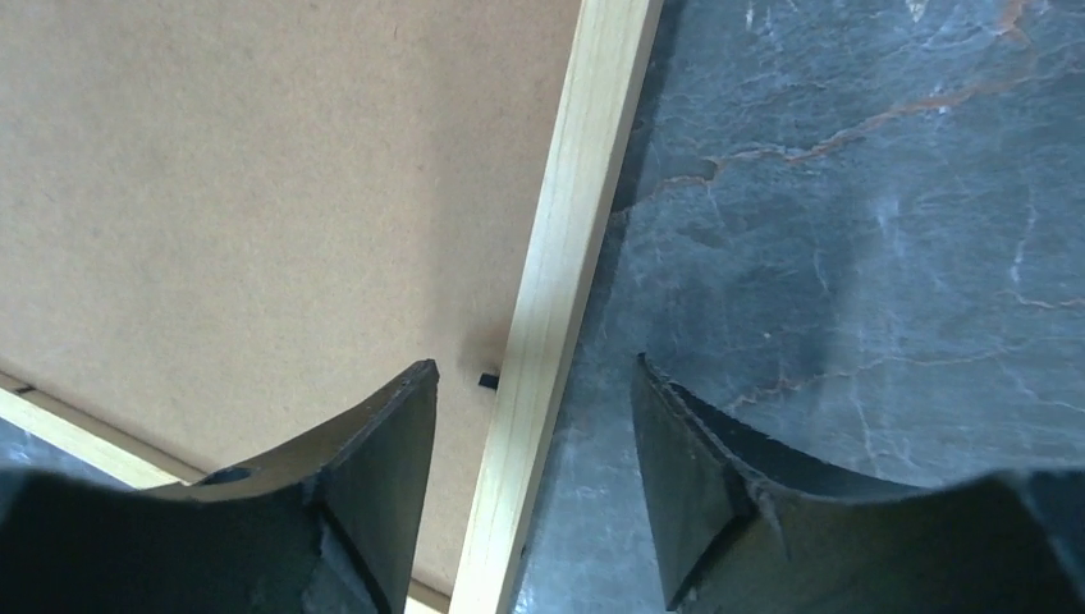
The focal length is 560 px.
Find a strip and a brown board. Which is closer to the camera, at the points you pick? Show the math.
Strip: pixel (567, 275), depth ~ 14.3 cm
Brown board: pixel (273, 156), depth ~ 17.2 cm
Comparison: 14.3 < 17.2
Answer: strip
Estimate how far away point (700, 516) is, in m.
0.085
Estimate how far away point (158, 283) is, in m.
0.203
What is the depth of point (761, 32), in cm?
12.6
